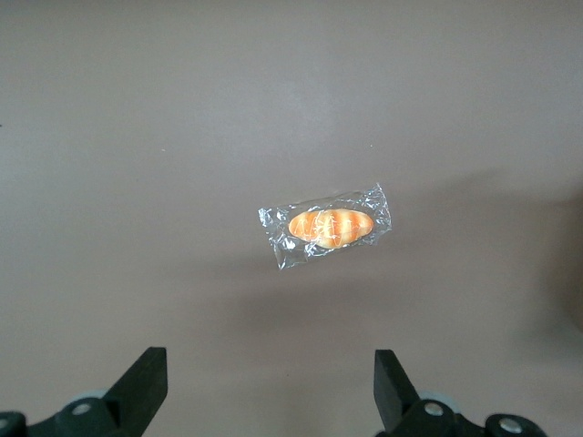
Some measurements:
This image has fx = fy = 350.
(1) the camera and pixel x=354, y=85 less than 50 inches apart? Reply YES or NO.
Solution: YES.
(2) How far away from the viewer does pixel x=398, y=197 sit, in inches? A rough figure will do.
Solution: 23 inches.
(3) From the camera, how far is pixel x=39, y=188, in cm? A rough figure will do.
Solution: 58 centimeters.
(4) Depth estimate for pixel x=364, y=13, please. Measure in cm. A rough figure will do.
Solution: 54 centimeters.
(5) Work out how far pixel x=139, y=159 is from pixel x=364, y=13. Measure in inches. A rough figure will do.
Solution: 17 inches.
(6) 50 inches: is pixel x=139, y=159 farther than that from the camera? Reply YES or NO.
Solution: NO.
